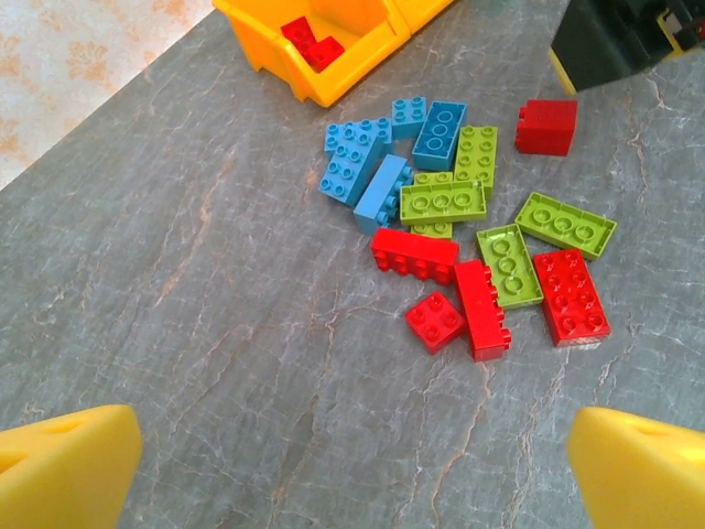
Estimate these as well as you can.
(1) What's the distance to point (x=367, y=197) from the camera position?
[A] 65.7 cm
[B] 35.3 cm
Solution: B
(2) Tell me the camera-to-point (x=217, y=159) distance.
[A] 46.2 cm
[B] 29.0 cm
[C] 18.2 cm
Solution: A
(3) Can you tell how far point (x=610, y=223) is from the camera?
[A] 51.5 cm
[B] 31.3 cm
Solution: B
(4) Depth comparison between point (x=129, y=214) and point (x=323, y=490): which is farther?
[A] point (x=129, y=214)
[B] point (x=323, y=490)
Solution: A
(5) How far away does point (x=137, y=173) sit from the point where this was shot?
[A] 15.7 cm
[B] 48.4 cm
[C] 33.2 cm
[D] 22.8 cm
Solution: B
